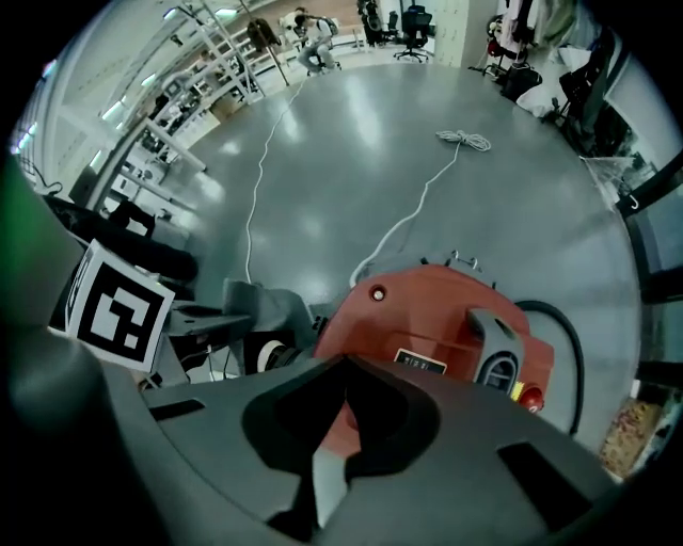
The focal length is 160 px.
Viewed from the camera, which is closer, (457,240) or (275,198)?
(457,240)

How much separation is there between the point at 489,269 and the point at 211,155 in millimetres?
2119

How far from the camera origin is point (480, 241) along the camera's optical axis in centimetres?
49.5

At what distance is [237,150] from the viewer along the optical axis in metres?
0.92

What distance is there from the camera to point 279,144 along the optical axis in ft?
2.69

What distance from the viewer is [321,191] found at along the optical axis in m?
0.67

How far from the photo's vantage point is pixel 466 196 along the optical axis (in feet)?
1.75

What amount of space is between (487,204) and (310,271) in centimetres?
78.4

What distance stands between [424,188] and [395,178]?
0.13m

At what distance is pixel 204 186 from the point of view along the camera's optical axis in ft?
3.02

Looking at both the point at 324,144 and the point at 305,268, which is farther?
the point at 324,144

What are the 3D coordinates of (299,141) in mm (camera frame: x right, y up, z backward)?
(-269, 793, -783)

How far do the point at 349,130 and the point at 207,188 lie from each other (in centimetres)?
107.3

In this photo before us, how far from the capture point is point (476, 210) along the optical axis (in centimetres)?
51.5

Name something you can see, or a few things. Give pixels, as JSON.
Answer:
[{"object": "red lid", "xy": [428, 321]}, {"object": "handle", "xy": [493, 347]}]

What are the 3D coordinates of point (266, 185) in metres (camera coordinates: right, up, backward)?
(-0.421, 0.481, -0.755)

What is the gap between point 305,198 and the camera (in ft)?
2.22

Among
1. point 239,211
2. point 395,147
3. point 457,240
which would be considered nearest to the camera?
point 457,240
